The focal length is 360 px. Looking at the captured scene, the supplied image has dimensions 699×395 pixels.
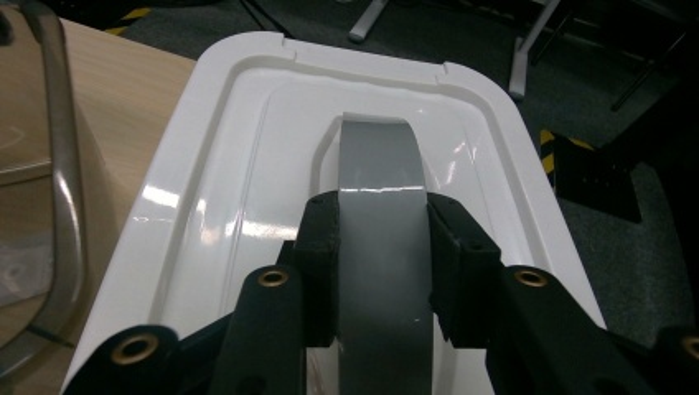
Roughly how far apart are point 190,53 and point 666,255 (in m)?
1.833

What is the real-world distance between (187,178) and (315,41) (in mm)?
1553

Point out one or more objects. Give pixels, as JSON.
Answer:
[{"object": "white lid", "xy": [248, 165]}]

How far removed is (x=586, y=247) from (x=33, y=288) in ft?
4.382

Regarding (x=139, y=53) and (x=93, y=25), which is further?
(x=93, y=25)

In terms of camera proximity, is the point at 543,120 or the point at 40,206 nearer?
the point at 40,206

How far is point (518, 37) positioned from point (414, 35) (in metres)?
0.577

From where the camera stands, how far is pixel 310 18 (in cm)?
163.4

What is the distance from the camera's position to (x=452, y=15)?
74.24 inches

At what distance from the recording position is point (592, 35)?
1936 millimetres

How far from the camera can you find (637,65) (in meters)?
1.921

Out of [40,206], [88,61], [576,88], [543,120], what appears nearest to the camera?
[40,206]

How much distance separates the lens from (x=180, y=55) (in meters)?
1.351

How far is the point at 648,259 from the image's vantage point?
116.0cm

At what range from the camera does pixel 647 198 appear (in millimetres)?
1326

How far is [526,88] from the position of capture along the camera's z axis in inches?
63.38

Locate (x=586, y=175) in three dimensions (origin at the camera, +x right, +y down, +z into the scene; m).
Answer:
(0.887, -0.087, 1.323)

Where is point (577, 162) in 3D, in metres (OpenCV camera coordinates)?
(0.881, -0.140, 1.361)
